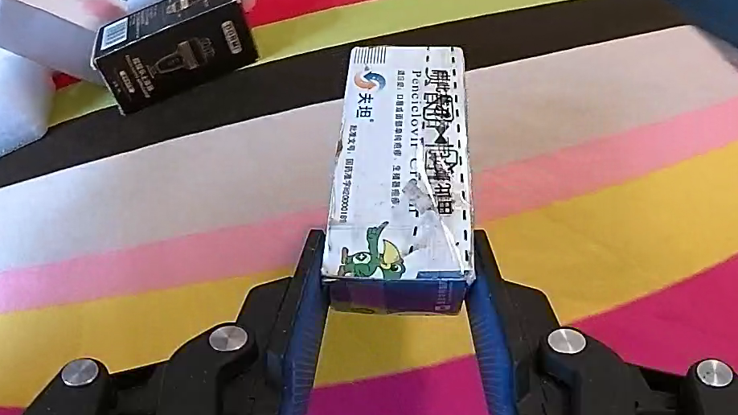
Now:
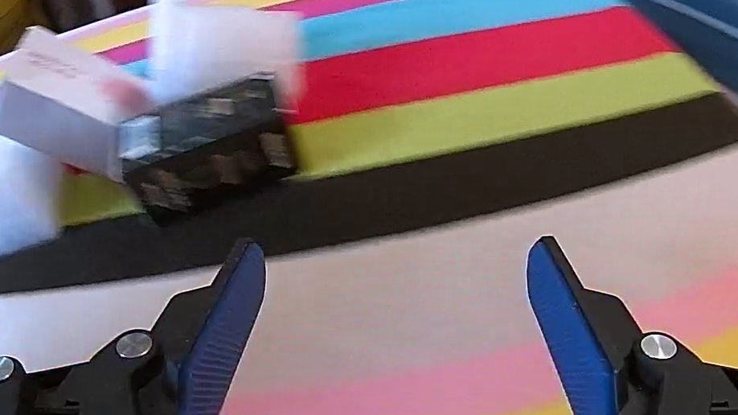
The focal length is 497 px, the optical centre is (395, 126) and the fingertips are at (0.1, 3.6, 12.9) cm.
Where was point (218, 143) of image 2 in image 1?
[180, 28]
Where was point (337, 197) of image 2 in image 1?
[285, 75]
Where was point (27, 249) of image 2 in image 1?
[16, 150]
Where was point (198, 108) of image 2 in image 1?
[167, 8]
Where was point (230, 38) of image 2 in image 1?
out of view
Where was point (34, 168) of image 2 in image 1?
[25, 76]
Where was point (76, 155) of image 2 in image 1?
[62, 61]
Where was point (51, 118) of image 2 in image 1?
[41, 27]
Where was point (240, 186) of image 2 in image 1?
[201, 70]
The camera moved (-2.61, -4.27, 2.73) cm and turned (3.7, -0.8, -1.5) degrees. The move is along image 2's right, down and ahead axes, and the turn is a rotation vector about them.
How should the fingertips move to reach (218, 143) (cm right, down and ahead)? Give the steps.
Match in image 1: (180, 28)
Lens distortion: too large to triangulate
Depth by eye ≈ 20.4 cm
Right of the camera ≈ -7.6 cm
Down from the camera ≈ 0.7 cm
From the fingertips = (right, down, depth) - fingertips = (-7.6, 0.7, 20.4) - (0.1, 3.6, 12.9) = (-7.7, -2.9, 7.5) cm
Would closing now pinch that exact spot? no
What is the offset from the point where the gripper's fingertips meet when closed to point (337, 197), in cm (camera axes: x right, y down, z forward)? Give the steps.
Match in image 1: (285, 75)
Lens distortion: small
Corrected for the turn = (285, 75) rotated by (-3.7, 0.8, 1.5) degrees = (294, 105)
Shift in y = 105 - 197 = -92 px
Pixels from centre = 105 - 126 = -21 px
Depth = (focal length × move down - pixels from centre × move ahead) / shift = (497 × (-4.27) - (-21) × 2.73) / (-92) = (-2122.19 - (-57.33)) / (-92) = -2064.86 / (-92) = 22.4 cm
Right of the camera = (x - centre x) × depth / focal length = (337 - 395) × 22.4 / 497 = -2.6 cm
Down from the camera = (y - centre y) × depth / focal length = (197 - 126) × 22.4 / 497 = 3.2 cm
From the fingertips = (right, down, depth) - fingertips = (-2.6, 3.2, 22.4) - (0.1, 3.6, 12.9) = (-2.7, -0.4, 9.5) cm
Would closing now pinch that exact spot? no
